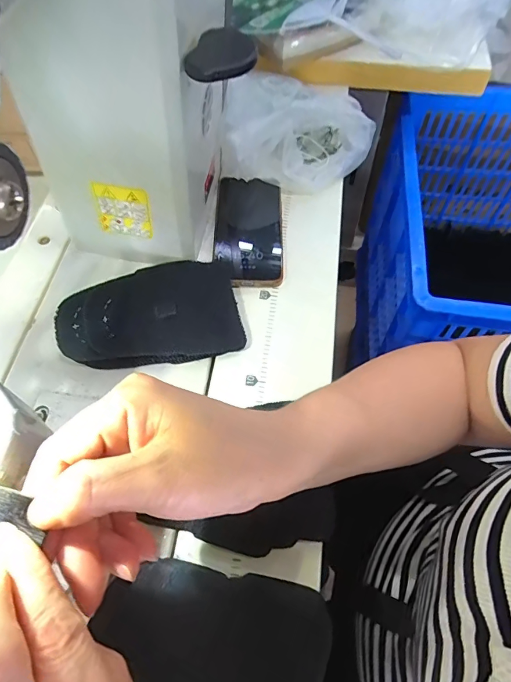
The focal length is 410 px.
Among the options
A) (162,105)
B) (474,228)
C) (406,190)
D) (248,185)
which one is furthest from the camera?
(474,228)

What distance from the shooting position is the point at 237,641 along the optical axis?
26.7 centimetres

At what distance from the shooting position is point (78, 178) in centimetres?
34.8

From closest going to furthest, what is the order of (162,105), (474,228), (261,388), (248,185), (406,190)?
(162,105), (261,388), (248,185), (406,190), (474,228)

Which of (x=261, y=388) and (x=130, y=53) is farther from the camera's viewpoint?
(x=261, y=388)

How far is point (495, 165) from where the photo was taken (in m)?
0.799

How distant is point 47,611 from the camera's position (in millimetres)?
134

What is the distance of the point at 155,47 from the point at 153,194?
11.8 cm

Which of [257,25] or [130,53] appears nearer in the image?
[130,53]

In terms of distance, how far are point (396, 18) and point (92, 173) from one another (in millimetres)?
476

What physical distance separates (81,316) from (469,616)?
0.361m

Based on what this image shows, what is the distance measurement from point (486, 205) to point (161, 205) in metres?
0.780

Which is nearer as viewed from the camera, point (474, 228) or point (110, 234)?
point (110, 234)

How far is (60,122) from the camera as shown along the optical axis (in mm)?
303

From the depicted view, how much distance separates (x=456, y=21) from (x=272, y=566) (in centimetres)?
70.4

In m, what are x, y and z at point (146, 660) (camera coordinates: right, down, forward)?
(-0.067, 0.197, 0.252)

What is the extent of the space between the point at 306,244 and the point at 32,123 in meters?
0.278

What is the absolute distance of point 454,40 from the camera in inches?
22.64

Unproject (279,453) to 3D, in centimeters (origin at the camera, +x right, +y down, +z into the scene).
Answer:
(1.1, 5.1, 18.4)

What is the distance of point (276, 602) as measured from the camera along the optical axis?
0.283 metres

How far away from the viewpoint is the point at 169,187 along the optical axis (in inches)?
13.56

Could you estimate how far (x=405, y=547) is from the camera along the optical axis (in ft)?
1.225

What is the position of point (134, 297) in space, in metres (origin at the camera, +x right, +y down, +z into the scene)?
(-0.116, -0.042, 0.391)
